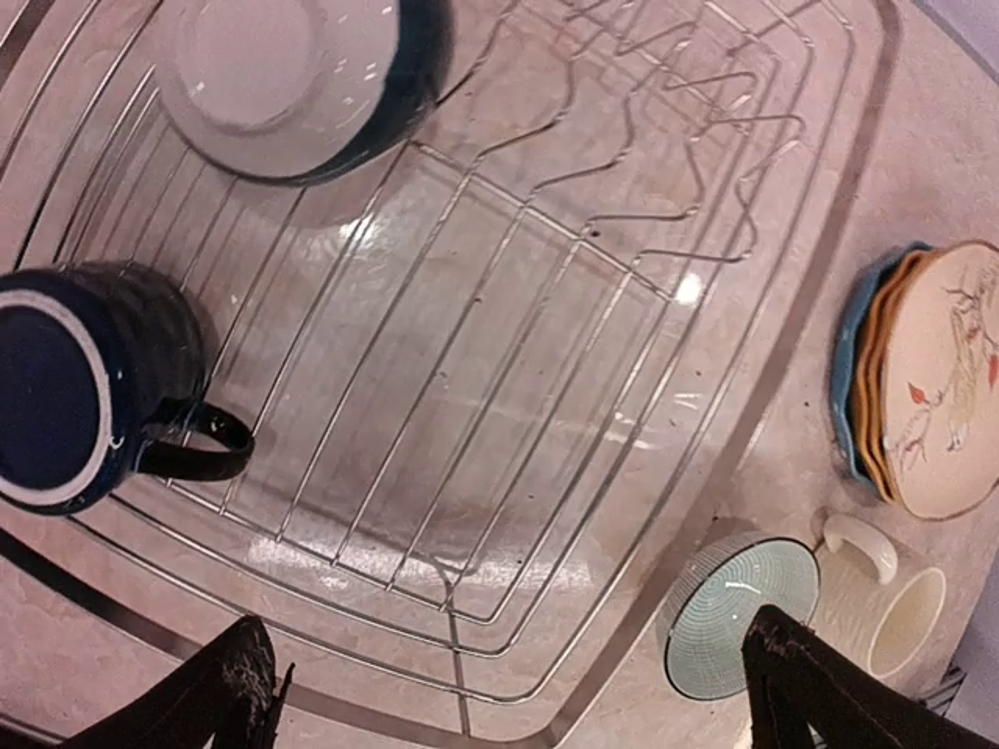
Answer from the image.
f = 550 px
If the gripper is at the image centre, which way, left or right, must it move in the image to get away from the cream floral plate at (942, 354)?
Left
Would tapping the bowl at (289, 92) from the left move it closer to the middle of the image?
Yes
